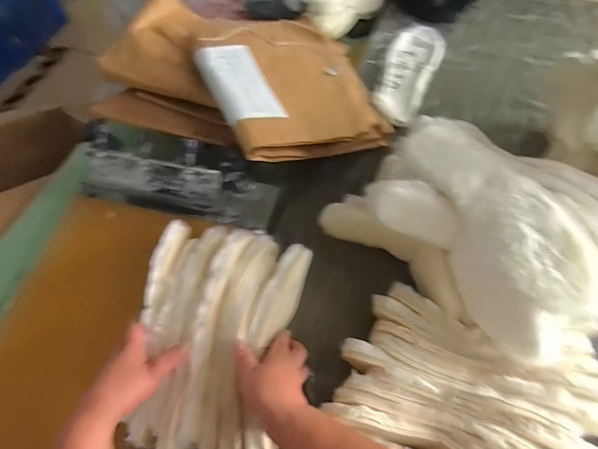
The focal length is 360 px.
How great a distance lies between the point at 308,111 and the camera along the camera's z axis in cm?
63.4

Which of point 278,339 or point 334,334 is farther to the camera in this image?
point 334,334

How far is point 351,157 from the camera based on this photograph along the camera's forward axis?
0.648 metres

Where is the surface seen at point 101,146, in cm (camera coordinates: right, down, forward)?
(-32.2, -12.7, 61.8)

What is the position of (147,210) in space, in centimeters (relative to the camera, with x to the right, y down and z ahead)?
(-27.6, -2.4, 67.9)

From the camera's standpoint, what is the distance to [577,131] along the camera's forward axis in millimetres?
414

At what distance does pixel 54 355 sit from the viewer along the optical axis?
0.601 meters

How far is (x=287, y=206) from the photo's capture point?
639mm

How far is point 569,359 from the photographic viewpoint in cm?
41.7

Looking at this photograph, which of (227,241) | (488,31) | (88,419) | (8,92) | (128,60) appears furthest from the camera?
(8,92)

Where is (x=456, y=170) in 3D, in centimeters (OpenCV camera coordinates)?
(19.0, -6.4, 42.9)

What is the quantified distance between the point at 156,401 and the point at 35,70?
238.2 centimetres

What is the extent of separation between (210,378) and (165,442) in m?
0.086

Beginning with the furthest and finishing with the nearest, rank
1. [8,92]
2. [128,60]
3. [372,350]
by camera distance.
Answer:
[8,92] > [128,60] > [372,350]

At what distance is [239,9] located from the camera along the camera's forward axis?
0.917 metres

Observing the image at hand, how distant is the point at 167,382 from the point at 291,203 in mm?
334

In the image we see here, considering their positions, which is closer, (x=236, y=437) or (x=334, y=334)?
(x=236, y=437)

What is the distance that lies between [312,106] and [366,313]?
36.6cm

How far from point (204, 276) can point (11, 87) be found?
2.256 meters

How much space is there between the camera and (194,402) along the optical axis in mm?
437

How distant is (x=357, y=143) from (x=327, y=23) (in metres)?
0.369

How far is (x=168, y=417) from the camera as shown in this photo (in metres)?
0.436

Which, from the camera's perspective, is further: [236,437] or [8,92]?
[8,92]
